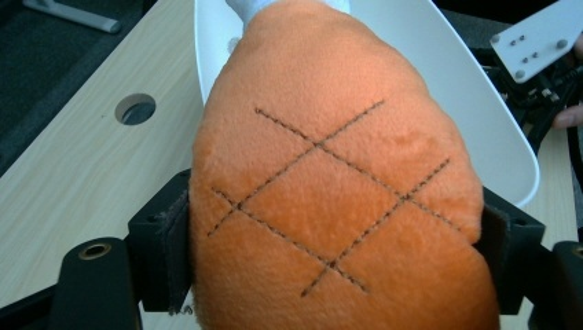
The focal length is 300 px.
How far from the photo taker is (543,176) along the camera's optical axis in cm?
33.8

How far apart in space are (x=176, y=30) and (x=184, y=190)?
0.42 m

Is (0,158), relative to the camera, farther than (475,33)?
No

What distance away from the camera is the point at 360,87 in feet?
0.21

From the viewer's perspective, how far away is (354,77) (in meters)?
0.07

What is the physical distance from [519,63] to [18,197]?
502 mm

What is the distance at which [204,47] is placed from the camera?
224 millimetres

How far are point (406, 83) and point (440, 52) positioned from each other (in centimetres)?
20.4

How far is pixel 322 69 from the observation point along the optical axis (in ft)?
0.21

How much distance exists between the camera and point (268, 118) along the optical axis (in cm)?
6.5

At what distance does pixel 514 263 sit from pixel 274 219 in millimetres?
56

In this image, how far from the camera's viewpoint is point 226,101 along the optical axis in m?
0.07

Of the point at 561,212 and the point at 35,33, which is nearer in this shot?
the point at 561,212

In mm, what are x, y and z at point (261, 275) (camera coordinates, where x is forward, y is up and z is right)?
(60, -22, -6)

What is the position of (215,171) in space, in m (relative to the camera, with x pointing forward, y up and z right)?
(0.065, -0.001, -0.017)

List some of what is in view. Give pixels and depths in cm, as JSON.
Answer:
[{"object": "drumstick", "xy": [337, 191], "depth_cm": 6.0}, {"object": "bin", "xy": [475, 96], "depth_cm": 21.3}]

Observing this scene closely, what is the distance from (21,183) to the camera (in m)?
0.32

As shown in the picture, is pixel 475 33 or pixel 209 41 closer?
pixel 209 41
